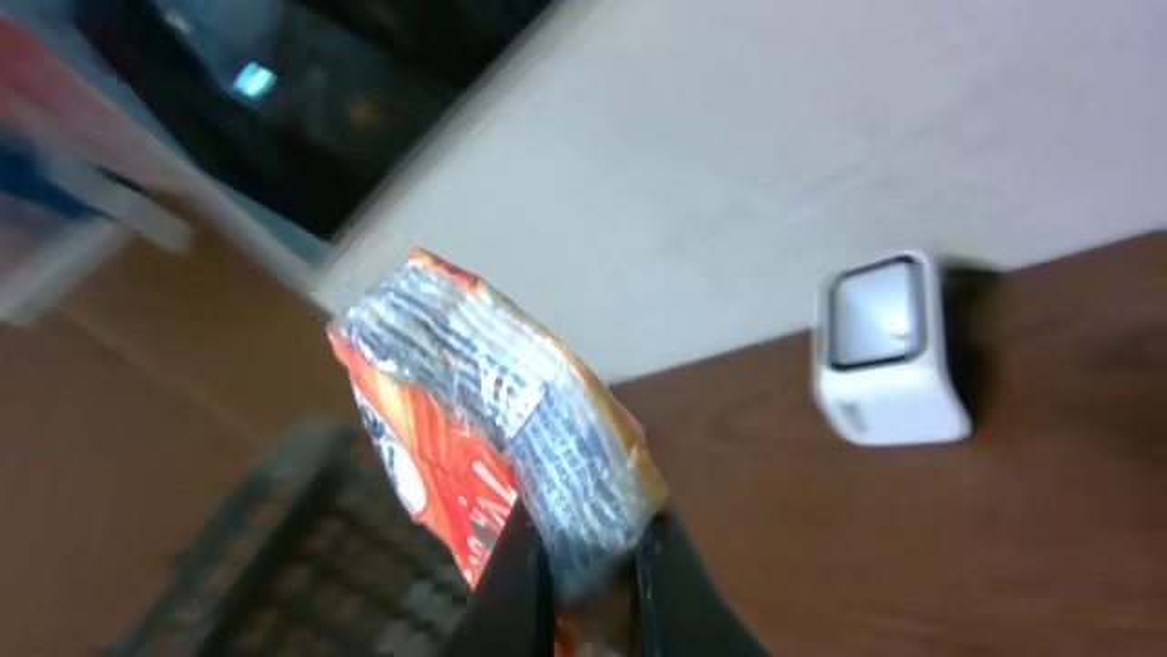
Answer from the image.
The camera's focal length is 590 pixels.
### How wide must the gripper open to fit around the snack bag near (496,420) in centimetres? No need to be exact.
6

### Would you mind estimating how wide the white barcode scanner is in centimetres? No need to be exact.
9

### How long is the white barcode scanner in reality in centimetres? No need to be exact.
13

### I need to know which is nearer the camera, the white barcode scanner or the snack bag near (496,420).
snack bag

